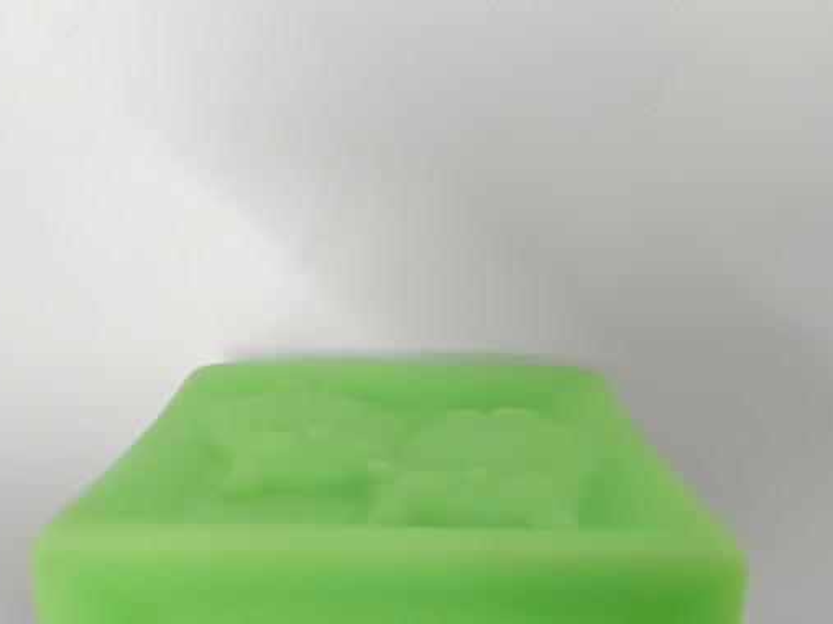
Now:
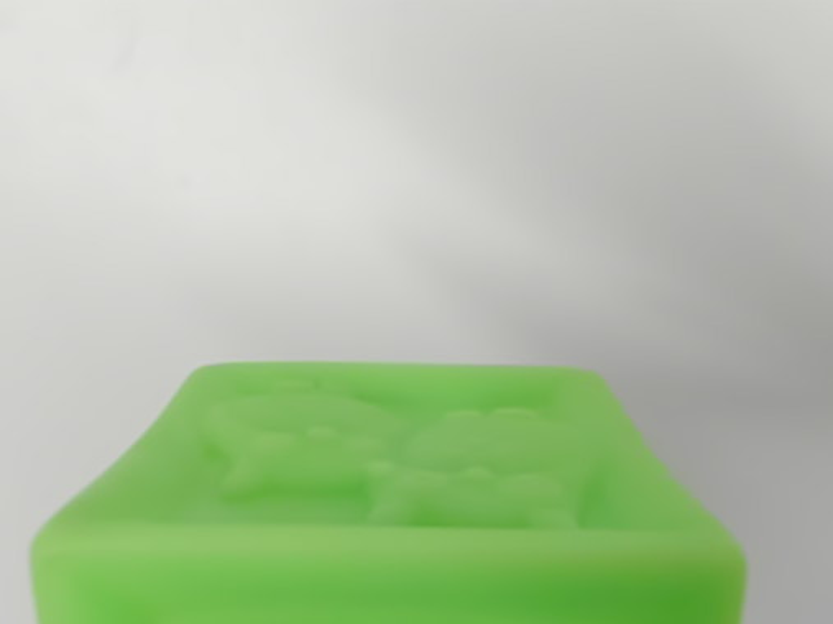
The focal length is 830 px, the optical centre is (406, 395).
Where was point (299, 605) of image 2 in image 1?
moved
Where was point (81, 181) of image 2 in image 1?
hidden
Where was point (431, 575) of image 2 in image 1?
moved
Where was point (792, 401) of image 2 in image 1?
out of view
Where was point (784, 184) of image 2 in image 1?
out of view
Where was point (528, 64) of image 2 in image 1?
out of view
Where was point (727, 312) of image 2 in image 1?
out of view
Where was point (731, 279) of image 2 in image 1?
out of view
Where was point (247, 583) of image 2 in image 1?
moved
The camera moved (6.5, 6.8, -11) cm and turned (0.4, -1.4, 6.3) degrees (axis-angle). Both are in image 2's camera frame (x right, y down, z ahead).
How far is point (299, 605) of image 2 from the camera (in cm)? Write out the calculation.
Match in image 1: it moved, so can't triangulate
Depth ≈ 7.3 cm
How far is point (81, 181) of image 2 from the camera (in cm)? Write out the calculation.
Match in image 1: hidden, so can't triangulate
Depth ≈ 23.4 cm
